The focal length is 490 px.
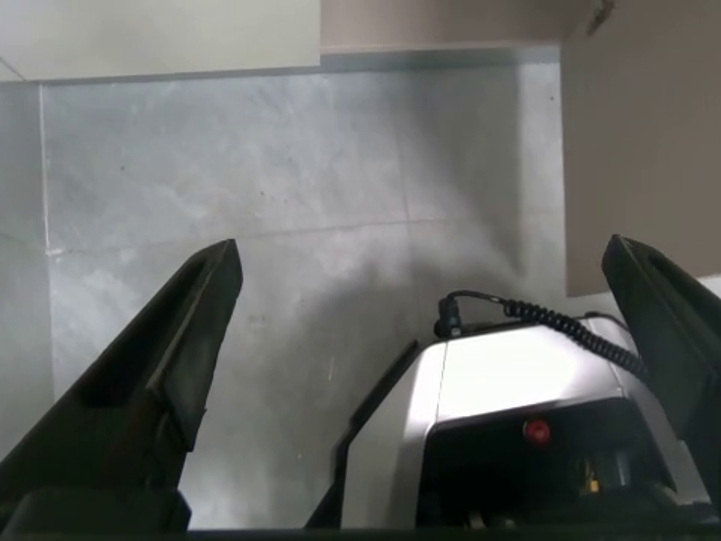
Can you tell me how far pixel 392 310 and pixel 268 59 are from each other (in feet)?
1.41

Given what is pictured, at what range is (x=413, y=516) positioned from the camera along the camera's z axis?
51.9 cm

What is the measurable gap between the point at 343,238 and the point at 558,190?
394mm

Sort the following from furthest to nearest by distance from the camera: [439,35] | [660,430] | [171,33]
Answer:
[439,35], [171,33], [660,430]

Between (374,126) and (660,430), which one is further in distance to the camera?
(374,126)

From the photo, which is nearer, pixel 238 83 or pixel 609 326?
pixel 609 326

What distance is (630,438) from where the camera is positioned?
55.6cm

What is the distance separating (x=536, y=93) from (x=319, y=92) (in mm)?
397

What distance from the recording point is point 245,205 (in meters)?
0.82

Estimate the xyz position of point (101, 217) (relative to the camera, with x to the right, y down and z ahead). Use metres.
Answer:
(-0.414, -0.085, 0.804)

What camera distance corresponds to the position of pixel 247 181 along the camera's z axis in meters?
0.83

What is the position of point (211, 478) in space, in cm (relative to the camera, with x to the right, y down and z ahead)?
(-23.0, 32.1, 75.9)

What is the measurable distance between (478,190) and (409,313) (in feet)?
0.82

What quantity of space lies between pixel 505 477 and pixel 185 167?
0.67 meters

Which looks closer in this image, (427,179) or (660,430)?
(660,430)

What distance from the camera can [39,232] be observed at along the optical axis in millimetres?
774

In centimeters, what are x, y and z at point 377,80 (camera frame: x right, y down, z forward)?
(3.0, -33.4, 86.4)

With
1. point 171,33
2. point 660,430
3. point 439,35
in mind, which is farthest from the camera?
point 439,35

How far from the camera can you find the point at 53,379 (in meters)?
0.77

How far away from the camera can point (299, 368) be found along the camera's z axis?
79.0 cm

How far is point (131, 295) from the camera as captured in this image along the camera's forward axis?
0.79 m

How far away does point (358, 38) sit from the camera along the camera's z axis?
2.391 feet

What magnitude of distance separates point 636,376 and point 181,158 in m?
0.74
